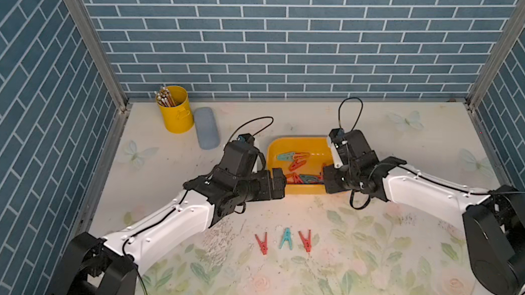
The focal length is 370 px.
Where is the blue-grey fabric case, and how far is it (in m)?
(207, 131), 1.120 m
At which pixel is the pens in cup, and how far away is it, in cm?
(163, 97), 100.0 cm
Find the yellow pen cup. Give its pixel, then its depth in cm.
(178, 118), 107.7 cm
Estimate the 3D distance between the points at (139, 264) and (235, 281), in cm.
44.2
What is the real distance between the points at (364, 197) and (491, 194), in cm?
49.0
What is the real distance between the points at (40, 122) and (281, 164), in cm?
60.6
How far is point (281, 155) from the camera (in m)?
1.080
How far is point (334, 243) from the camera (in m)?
0.937
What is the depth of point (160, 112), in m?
1.093
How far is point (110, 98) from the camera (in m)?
1.222
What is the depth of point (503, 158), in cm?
113.4
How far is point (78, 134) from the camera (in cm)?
102.4
